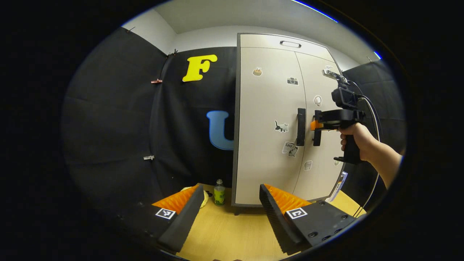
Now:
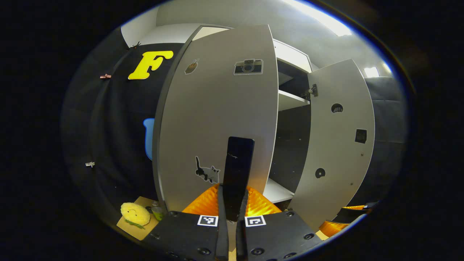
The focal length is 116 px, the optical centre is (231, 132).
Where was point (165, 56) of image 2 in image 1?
[211, 60]
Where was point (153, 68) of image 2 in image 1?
[203, 70]
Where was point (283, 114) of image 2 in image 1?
hidden
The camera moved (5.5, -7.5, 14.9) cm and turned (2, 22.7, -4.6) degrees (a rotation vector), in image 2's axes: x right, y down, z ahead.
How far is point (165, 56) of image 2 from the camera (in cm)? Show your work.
In image 1: (211, 60)
Lens distortion: too large to triangulate
Estimated depth: about 55.4 cm
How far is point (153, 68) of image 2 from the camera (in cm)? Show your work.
In image 1: (203, 70)
Lens distortion: too large to triangulate
Estimated depth: about 53.4 cm
